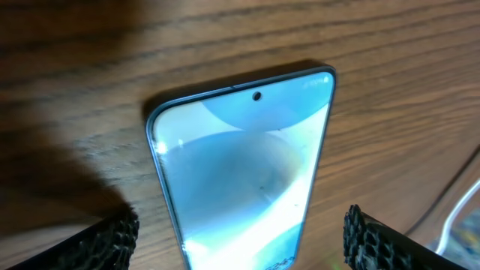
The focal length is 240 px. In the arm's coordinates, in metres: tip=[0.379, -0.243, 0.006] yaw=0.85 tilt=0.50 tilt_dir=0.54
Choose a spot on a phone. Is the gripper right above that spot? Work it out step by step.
Phone: pixel (235, 135)
Where the gripper would land: (223, 197)
Error right in the image: about 0.006 m
Error up in the image: about 0.031 m
Image right, in the arm's axes = (cos(yaw), sin(yaw)) = (cos(0.85), sin(0.85)) = (0.660, 0.751)
Image up, in the arm's axes = (-sin(yaw), cos(yaw)) = (-0.751, 0.660)
Move = error right * image right + error up * image up = 0.006 * (0.660, 0.751) + 0.031 * (-0.751, 0.660) = (-0.019, 0.025) m
Goal = tip + move = (0.379, -0.243) + (-0.019, 0.025) = (0.360, -0.218) m
Length of the move = sqrt((-0.019)^2 + 0.025^2) = 0.031 m
Lined up (within 0.02 m)? 0.031 >= 0.02, so no
